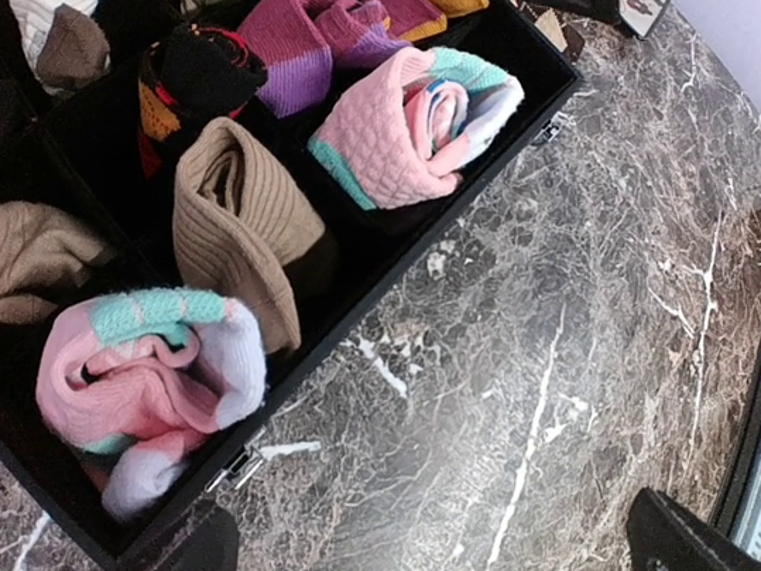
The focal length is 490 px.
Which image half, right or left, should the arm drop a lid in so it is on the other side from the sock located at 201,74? right
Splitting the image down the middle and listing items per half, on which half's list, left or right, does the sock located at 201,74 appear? left
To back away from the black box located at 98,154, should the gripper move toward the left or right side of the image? right
